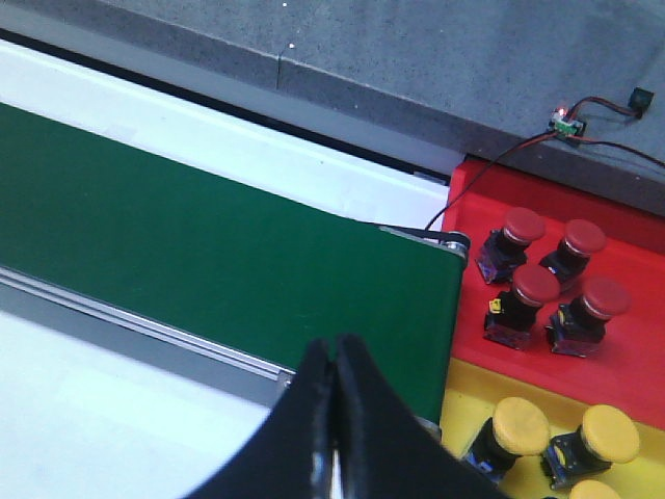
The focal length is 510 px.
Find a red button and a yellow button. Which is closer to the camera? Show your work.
Red button: pixel (525, 226), depth ≈ 45.5 cm
Yellow button: pixel (521, 425), depth ≈ 33.4 cm
Compare the depths: 33.4 < 45.5
Closer: yellow button
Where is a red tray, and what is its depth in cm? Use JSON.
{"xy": [621, 376], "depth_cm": 45.8}
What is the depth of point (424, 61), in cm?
57.2
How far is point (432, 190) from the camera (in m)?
0.582
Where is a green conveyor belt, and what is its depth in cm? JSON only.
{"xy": [200, 252], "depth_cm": 39.3}
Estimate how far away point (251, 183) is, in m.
0.544
